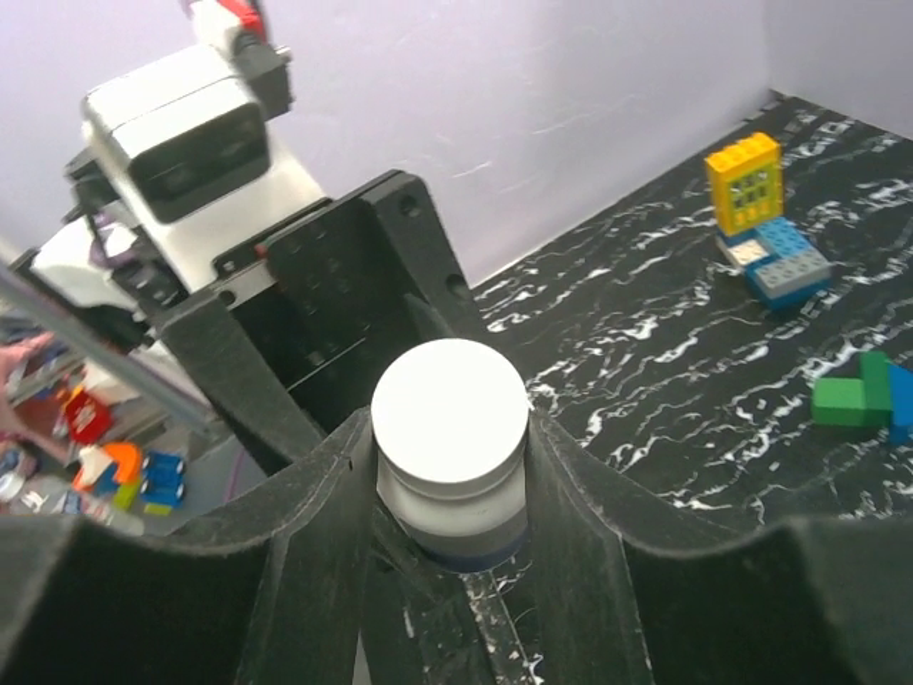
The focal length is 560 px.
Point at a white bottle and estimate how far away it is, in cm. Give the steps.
Position in the image: (448, 403)
Opposite edges: (380, 455), (522, 455)
Apparent size = 522 - 380 = 142 px
True size ≈ 3.4 cm
Depth = focal length × true size / apparent size = 560 × 3.4 / 142 = 13.4 cm
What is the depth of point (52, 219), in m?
0.660
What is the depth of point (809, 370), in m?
0.565
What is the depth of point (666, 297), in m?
0.698
